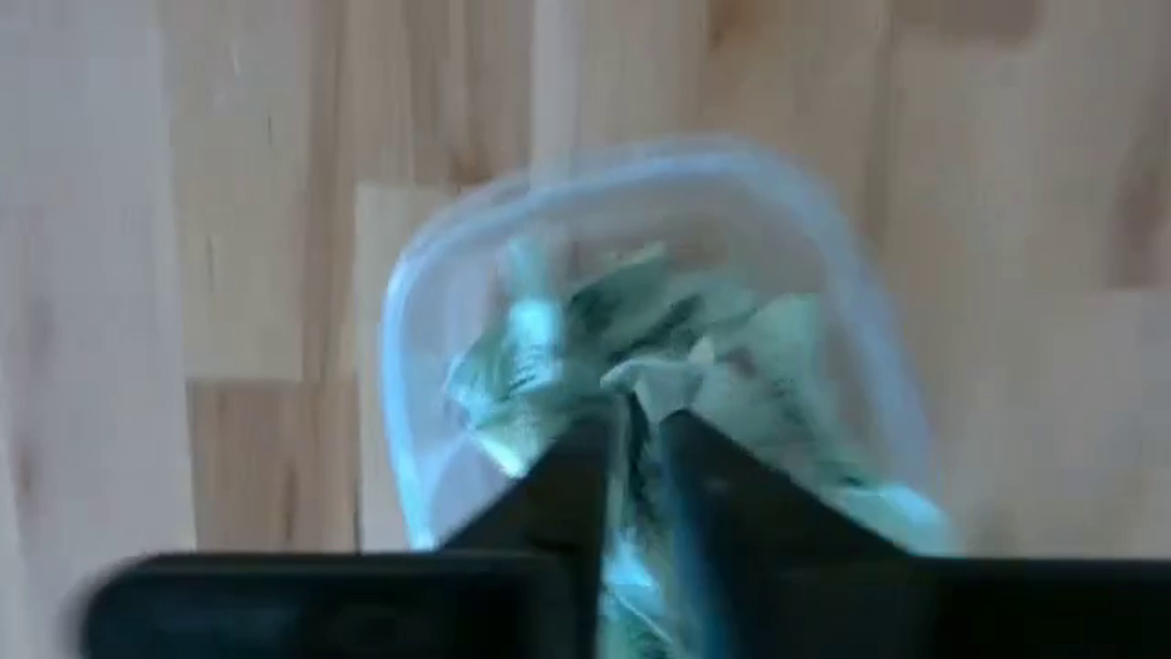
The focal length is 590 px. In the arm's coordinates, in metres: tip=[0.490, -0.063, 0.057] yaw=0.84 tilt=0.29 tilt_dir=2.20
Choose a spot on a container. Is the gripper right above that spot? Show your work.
Container: at (705, 194)
Spot straight below the gripper: (617, 396)
Offset right in the image ≈ 0.022 m
Offset up in the image ≈ 0.052 m
Image right, in the arm's axes = (cos(yaw), sin(yaw)) = (cos(0.84), sin(0.84)) = (0.667, 0.745)
Image up, in the arm's axes = (-sin(yaw), cos(yaw)) = (-0.745, 0.667)
Move = offset right × image right + offset up × image up = 0.022 × (0.667, 0.745) + 0.052 × (-0.745, 0.667) = (-0.024, 0.051) m
New position = tip + move = (0.490, -0.063) + (-0.024, 0.051) = (0.466, -0.012) m
Length of the move = √((-0.024)² + 0.051²) = 0.056 m
Lined up (within 0.02 m)? 0.056 ≥ 0.02, so no
